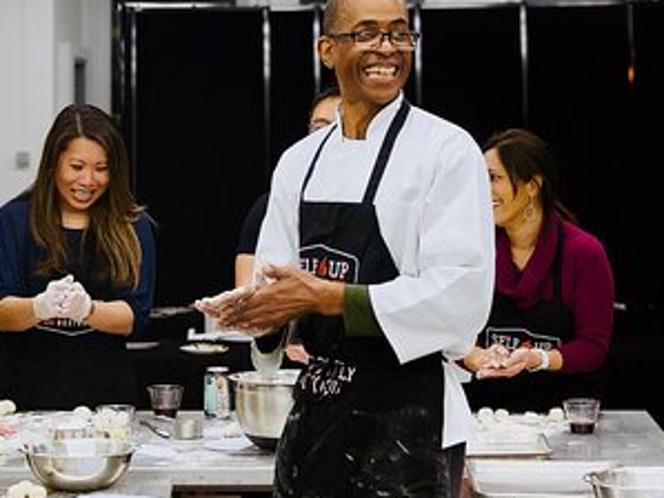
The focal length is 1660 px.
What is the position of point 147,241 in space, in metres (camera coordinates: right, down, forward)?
(-0.53, -0.02, 4.81)

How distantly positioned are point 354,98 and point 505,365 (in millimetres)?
1330

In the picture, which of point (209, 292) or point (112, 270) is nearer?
point (112, 270)

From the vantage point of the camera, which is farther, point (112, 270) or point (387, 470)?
point (112, 270)

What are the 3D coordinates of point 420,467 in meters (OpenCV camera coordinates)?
(0.16, 0.39, 3.03)

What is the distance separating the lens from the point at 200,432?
4.07 meters

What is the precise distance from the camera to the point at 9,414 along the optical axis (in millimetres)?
4339

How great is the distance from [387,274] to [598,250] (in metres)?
2.02

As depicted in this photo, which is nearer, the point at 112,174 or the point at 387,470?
the point at 387,470

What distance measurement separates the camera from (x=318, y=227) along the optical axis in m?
3.15

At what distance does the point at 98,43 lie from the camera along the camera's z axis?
683 inches

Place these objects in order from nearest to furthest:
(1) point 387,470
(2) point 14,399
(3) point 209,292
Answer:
(1) point 387,470, (2) point 14,399, (3) point 209,292

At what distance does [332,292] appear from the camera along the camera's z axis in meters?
2.94

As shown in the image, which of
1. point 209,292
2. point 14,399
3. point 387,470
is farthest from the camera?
point 209,292

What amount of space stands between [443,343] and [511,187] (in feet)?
6.53

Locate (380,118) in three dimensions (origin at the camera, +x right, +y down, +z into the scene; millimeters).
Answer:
(93, -248, 3152)

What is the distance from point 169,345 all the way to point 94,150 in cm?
286

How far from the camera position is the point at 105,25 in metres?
17.5

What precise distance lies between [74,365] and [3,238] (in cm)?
41

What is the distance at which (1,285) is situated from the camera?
15.4 feet

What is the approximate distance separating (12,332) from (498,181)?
1.48 metres

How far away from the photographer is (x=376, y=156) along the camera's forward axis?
311 cm

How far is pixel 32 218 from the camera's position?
470cm
